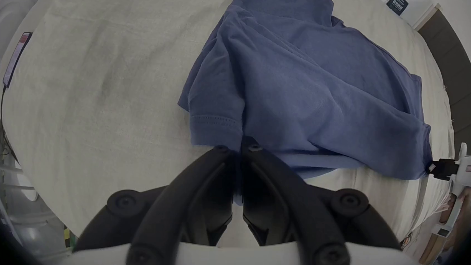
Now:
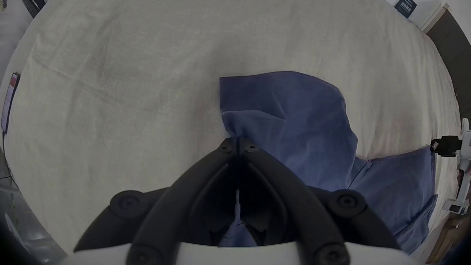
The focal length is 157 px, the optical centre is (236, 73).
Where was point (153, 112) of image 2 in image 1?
[173, 36]
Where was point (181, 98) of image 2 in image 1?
[197, 28]
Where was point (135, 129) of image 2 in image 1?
[156, 48]
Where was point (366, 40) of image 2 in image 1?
[348, 15]
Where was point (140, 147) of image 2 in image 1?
[158, 60]
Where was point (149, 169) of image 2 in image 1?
[163, 77]
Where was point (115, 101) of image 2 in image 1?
[140, 31]
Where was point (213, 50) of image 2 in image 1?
[221, 2]
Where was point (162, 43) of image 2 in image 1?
out of view
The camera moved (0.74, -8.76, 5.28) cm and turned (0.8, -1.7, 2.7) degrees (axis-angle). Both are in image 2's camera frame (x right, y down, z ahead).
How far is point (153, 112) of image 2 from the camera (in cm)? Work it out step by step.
In image 1: (173, 36)
Lens distortion: too large to triangulate
Estimated depth ≈ 15.5 cm
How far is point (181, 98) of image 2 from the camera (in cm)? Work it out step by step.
In image 1: (197, 28)
Lens distortion: small
Without the rotation = (197, 28) rotated by (-0.8, 1.7, -2.7) degrees = (200, 32)
Disparity in y = 32 - 98 = -66 px
Pixels from centre = 32 - 73 = -41 px
Depth = (focal length × move down - pixels from centre × move ahead) / disparity = (157 × (-8.76) - (-41) × 5.28) / (-66) = (-1375.32 - (-216.48)) / (-66) = -1158.84 / (-66) = 17.6 cm
